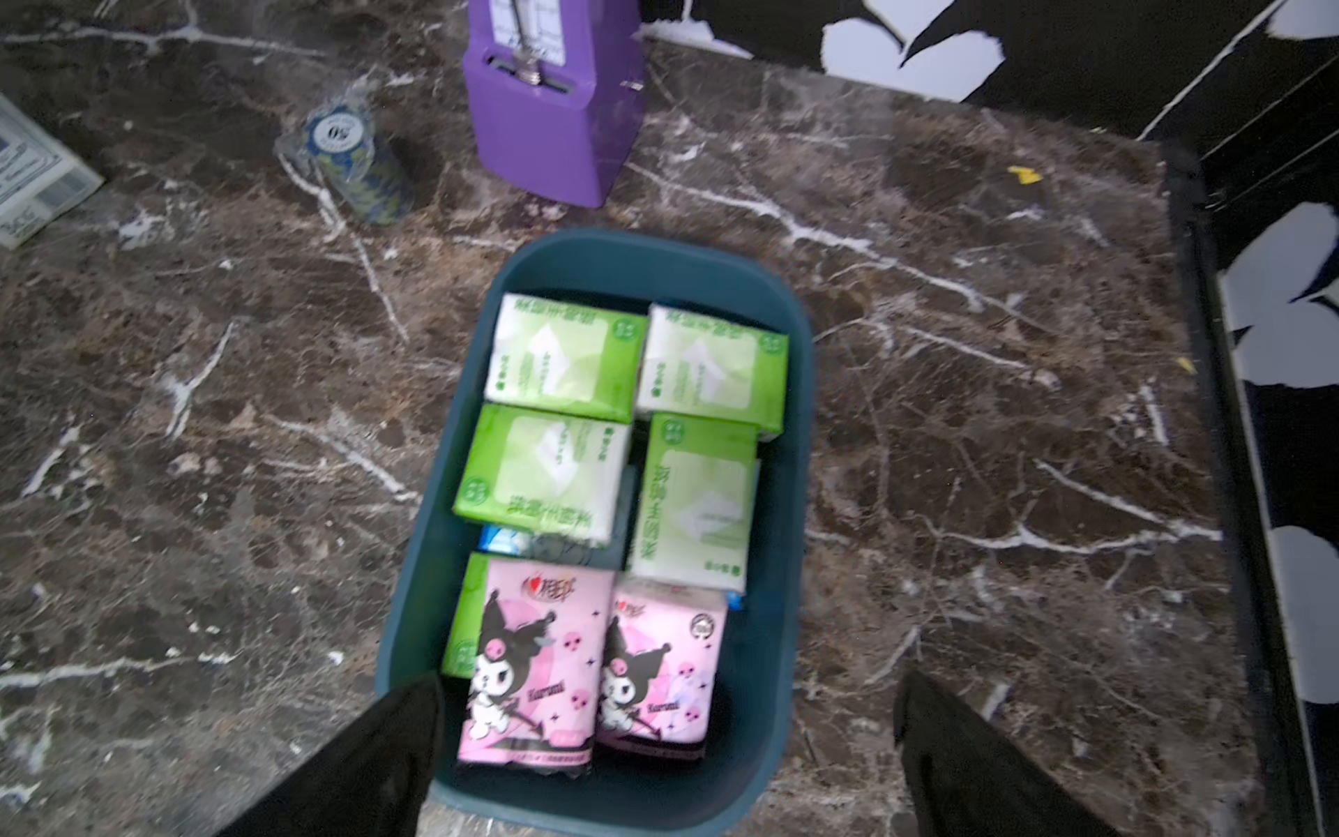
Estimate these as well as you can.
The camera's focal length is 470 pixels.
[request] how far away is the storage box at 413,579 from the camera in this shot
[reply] Roughly 19.6 cm.
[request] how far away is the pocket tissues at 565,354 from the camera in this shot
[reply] Roughly 22.6 cm.
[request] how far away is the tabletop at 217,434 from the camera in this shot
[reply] Roughly 26.9 cm.
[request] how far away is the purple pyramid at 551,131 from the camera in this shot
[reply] Roughly 28.0 cm.
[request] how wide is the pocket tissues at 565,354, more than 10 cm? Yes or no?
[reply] No.
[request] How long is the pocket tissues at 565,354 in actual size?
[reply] Best guess, 7.2 cm.
